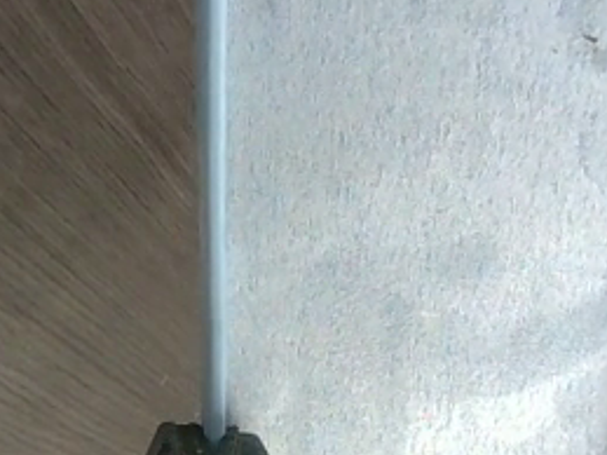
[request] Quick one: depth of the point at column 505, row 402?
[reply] It's 156 millimetres away.
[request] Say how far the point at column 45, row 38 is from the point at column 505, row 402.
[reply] That's roughly 144 millimetres.
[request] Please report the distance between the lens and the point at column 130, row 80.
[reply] Looks like 259 millimetres.
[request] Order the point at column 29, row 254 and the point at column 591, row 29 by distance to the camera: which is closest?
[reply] I'd say the point at column 591, row 29.
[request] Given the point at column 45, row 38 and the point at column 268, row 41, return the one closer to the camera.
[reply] Going with the point at column 268, row 41.
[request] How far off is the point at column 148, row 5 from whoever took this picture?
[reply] Somewhere near 254 millimetres.
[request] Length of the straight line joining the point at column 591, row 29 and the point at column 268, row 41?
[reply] They're about 45 millimetres apart.
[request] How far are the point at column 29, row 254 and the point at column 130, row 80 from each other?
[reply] That's roughly 56 millimetres.
